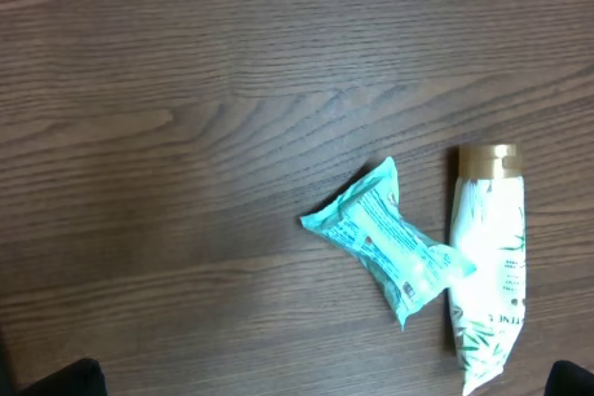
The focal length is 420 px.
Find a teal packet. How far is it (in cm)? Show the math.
Position in the image: (416, 265)
Endpoints: (346, 191), (430, 300)
Span in the image = √((430 − 346)² + (300 − 191)²) = 138 px
Physical span ≈ 11.1 cm
Depth = focal length × physical span / span in the image = 420 × 11.1 / 138 = 33.8 cm
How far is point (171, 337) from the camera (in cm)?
34.6
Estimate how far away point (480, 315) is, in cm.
34.4
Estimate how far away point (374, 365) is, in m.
0.38
